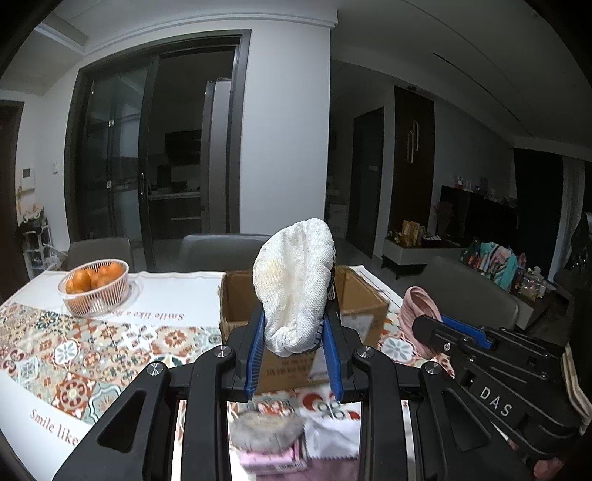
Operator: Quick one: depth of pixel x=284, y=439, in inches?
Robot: roughly 7.1 inches
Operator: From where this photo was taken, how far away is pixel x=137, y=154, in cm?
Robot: roughly 126.5 centimetres
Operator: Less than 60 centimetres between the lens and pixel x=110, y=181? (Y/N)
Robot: N
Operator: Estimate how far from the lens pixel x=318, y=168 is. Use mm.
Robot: roughly 1490 millimetres
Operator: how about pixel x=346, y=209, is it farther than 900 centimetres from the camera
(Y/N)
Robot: N
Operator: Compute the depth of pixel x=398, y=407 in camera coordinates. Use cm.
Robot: roughly 5.2 centimetres
